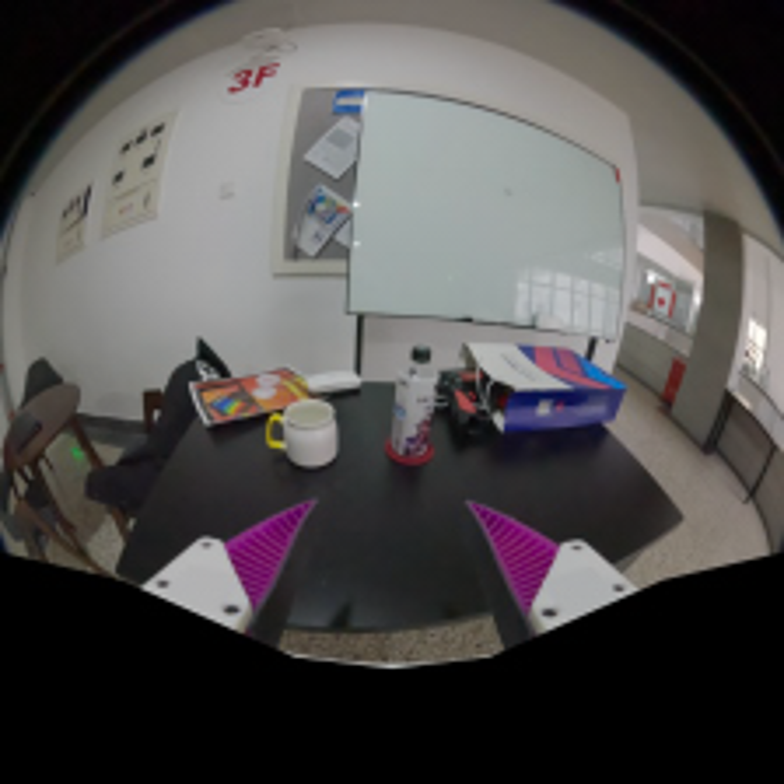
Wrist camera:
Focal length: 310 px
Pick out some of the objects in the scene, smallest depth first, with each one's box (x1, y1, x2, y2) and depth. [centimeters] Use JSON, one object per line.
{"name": "white plastic object", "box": [144, 539, 252, 630], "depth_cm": 6.8}
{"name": "white plastic object", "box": [528, 539, 637, 634], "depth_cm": 7.0}
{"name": "white mug", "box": [266, 399, 340, 469], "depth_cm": 45.2}
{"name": "bottle", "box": [392, 346, 438, 458], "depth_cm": 46.1}
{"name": "blue cardboard box", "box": [462, 343, 626, 434], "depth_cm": 59.3}
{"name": "black red device", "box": [438, 368, 494, 434], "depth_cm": 59.7}
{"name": "colorful magazine", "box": [189, 368, 312, 427], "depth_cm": 62.2}
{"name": "white plastic object", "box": [304, 371, 360, 392], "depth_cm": 71.0}
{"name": "whiteboard", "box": [346, 91, 623, 340], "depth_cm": 89.6}

